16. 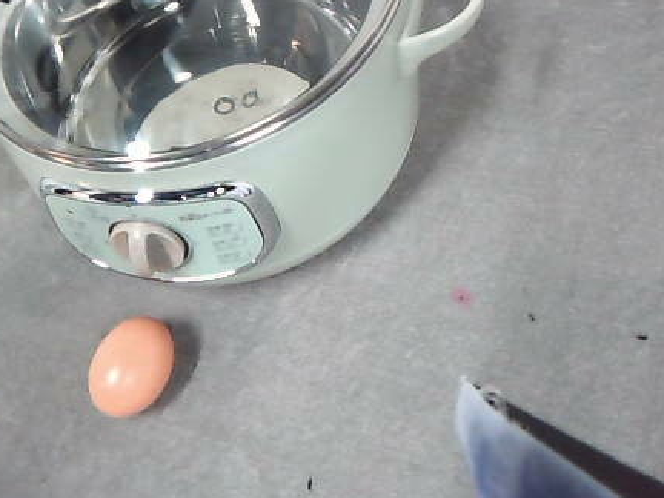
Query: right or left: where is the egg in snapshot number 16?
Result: left
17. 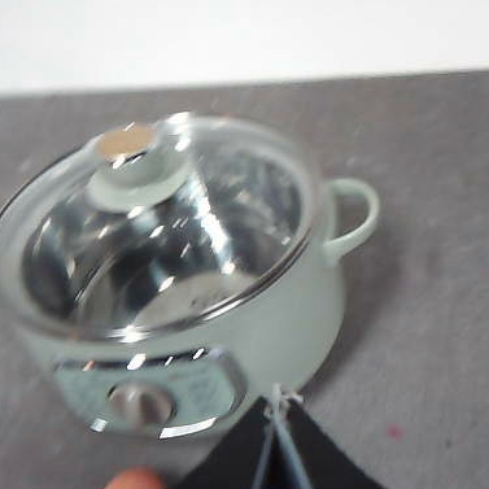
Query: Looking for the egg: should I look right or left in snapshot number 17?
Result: left
